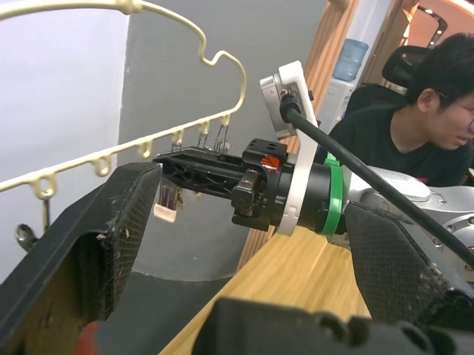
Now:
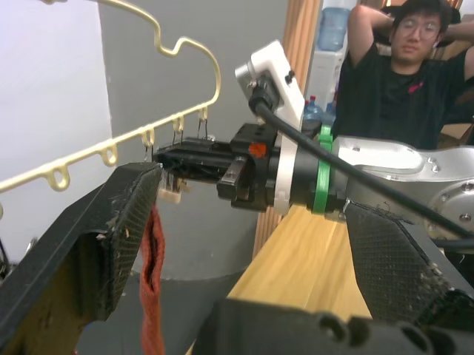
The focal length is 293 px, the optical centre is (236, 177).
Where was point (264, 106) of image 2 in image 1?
moved
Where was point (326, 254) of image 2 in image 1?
[311, 276]
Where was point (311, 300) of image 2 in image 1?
hidden
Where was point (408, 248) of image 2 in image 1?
on the gripper
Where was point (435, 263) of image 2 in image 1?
on the gripper
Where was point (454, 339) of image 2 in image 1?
on the gripper
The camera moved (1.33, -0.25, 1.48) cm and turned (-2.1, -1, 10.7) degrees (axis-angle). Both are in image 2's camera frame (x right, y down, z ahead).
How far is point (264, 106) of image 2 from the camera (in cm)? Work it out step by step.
In image 1: it moved, so can't triangulate
Estimated depth ≈ 15.5 cm
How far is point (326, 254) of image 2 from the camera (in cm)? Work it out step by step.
In image 1: (311, 276)
Lens distortion: small
With the camera's turn undone = (311, 276) rotated by (2.1, 1, -10.7) degrees = (332, 249)
Parallax in x = 332 - 326 = 6 px, too small to triangulate
Estimated depth ≈ 47.2 cm
